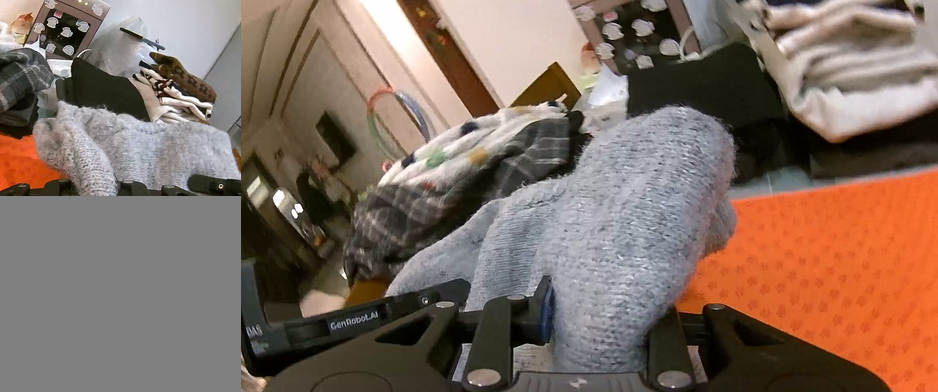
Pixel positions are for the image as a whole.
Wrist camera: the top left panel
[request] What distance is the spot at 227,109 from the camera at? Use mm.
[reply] The spot at 227,109 sits about 1307 millimeters away.
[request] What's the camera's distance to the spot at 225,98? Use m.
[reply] Maybe 1.347 meters.
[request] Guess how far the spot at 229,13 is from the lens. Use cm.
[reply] 129.5 centimeters.
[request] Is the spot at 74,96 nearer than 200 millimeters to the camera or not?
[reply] No
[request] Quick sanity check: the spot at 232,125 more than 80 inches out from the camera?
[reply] No
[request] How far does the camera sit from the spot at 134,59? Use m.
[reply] That's 0.764 meters.
